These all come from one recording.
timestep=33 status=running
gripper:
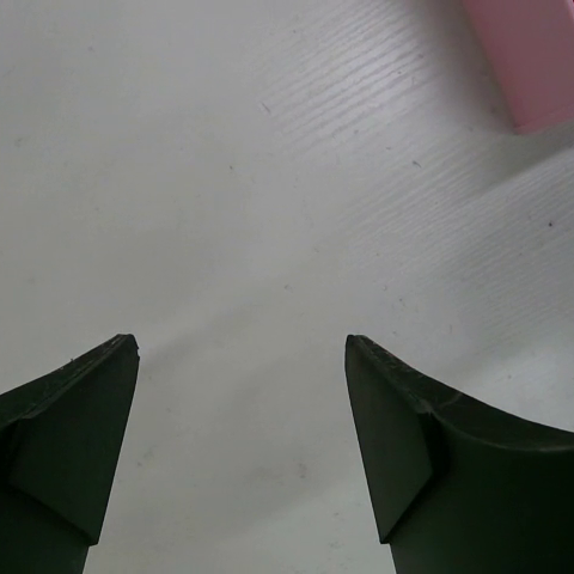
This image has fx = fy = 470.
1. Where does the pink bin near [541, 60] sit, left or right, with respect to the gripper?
Confirmed: right.
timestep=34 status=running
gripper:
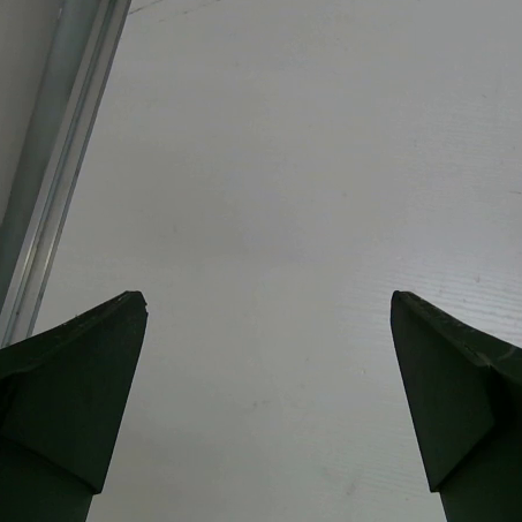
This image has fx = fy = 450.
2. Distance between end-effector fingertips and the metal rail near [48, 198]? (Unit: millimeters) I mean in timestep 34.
About 386 mm straight-line.
